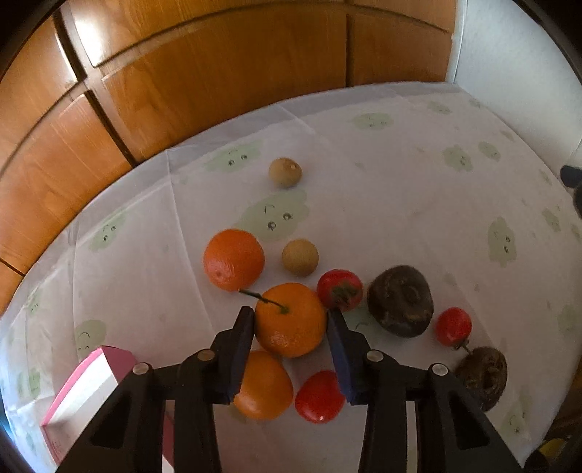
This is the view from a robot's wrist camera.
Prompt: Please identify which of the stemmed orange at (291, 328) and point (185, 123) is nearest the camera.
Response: The stemmed orange at (291, 328).

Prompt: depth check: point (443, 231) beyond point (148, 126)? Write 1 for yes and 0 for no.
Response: 0

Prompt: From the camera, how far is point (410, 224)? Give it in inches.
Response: Approximately 6 inches.

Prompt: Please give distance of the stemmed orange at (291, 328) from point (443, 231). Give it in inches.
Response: Approximately 6 inches.

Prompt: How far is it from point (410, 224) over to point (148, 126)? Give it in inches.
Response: Approximately 13 inches.

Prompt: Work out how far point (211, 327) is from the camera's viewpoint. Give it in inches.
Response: Approximately 5 inches.

